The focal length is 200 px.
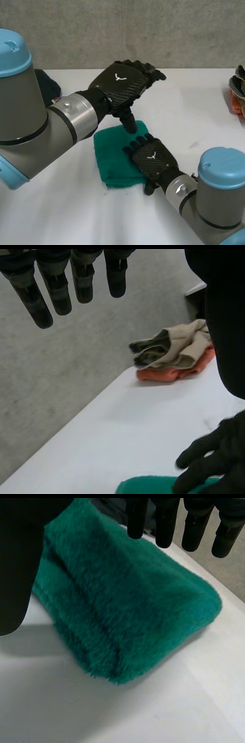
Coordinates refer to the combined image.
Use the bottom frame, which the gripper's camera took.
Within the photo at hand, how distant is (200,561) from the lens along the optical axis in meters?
0.723

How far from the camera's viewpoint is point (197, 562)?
73.1 cm

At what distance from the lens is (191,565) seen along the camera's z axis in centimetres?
65.7

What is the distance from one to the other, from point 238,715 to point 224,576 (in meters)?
0.600

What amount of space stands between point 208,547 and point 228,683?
632 millimetres

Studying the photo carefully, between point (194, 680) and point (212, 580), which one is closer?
point (194, 680)

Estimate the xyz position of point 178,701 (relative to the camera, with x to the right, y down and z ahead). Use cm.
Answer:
(4.4, 6.4, 15.8)

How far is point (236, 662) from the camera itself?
0.239 m

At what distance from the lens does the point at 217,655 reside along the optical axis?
0.230m

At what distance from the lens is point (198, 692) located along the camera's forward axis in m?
0.171

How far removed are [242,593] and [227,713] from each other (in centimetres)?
57.2

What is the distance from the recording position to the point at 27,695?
12.7cm

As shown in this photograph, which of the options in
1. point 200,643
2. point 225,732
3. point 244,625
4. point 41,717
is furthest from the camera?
point 244,625

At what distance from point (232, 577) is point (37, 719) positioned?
699 millimetres

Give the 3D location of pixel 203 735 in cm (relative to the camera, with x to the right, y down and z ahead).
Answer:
(5.8, 8.2, 14.2)

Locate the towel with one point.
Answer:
(119, 610)

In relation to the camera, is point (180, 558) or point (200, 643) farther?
point (180, 558)

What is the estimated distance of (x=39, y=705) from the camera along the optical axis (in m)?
0.124
